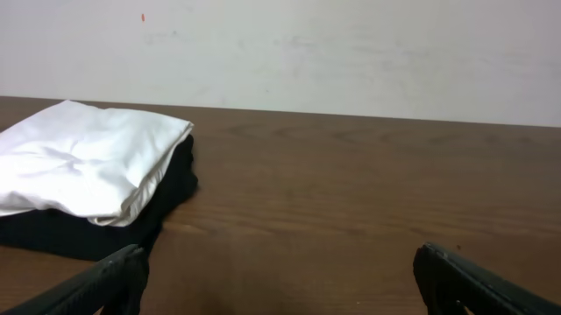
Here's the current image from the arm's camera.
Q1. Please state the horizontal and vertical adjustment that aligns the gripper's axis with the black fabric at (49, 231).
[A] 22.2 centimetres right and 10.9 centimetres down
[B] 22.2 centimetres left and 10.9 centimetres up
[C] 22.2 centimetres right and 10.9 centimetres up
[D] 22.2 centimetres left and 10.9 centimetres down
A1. D

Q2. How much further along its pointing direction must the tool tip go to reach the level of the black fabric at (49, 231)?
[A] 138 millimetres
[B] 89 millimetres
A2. A

